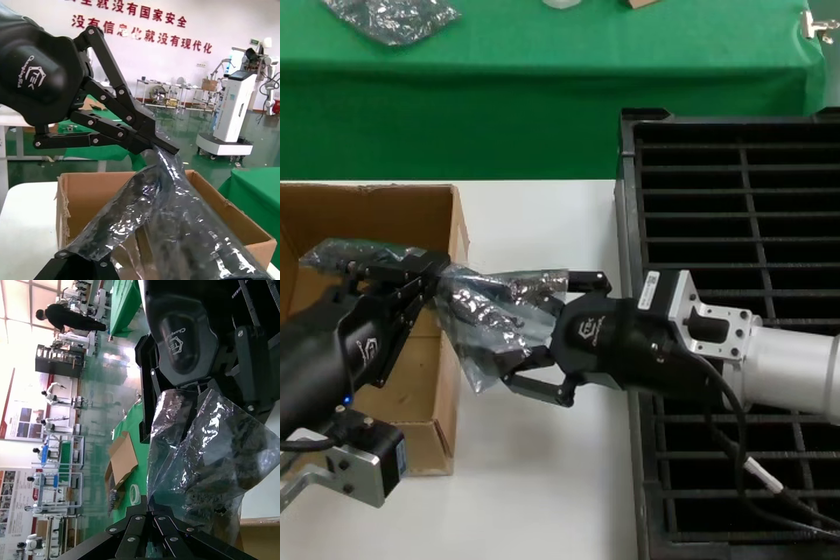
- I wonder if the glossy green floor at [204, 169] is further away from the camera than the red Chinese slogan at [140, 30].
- no
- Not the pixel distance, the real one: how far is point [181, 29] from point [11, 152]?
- 466 centimeters
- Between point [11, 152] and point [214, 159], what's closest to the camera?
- point [11, 152]
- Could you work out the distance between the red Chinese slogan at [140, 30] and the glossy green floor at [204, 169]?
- 374 centimeters
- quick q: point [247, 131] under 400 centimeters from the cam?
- no
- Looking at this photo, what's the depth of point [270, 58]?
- 278 centimeters
